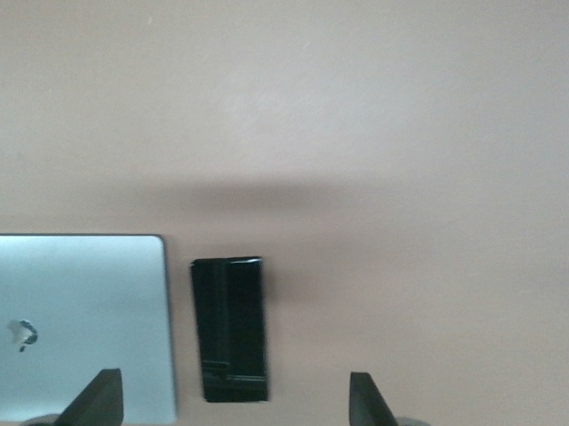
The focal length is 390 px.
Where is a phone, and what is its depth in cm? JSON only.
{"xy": [230, 328], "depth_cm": 39.5}
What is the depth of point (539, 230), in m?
0.370
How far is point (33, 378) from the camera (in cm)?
40.7
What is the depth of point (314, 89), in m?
0.347
